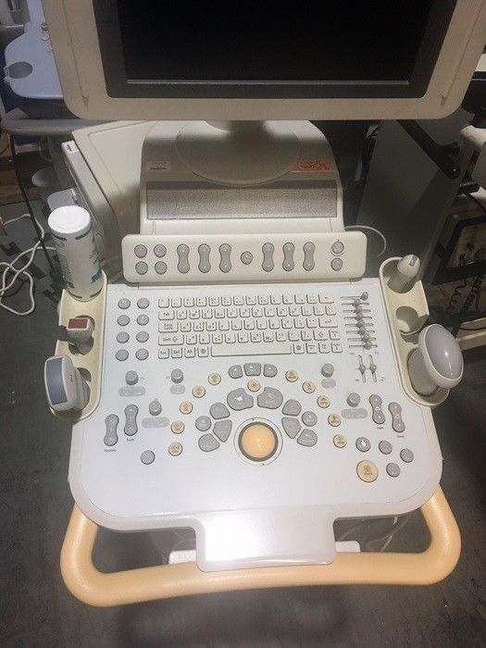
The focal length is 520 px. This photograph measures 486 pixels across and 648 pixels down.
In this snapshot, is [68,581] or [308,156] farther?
[308,156]

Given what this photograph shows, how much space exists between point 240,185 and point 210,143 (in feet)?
0.26

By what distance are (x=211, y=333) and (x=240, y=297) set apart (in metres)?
0.07

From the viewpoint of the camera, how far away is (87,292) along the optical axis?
0.70m

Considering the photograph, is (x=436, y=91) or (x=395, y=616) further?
(x=395, y=616)

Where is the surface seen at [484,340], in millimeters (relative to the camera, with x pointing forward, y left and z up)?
(1340, -625, -42)

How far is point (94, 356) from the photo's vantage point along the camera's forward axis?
657 mm

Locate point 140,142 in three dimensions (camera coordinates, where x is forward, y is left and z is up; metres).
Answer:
(0.82, 0.16, 0.29)

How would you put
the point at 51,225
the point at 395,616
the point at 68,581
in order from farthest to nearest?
the point at 395,616 → the point at 51,225 → the point at 68,581

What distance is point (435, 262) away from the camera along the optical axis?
3.53ft

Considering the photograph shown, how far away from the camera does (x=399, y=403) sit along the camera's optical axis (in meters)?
0.63

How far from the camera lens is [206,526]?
0.56m

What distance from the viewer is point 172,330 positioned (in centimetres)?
67

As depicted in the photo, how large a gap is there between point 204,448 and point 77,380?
0.55 feet

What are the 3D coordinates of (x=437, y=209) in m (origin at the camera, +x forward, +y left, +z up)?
(0.95, -0.36, 0.21)

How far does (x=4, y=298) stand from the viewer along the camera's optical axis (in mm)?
1493

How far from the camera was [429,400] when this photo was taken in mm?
637

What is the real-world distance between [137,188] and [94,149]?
0.31 ft

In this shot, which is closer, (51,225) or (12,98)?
(51,225)

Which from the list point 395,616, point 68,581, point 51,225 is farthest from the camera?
point 395,616

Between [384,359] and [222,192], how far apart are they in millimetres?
314

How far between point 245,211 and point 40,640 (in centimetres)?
92

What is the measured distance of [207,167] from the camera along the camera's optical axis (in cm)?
71
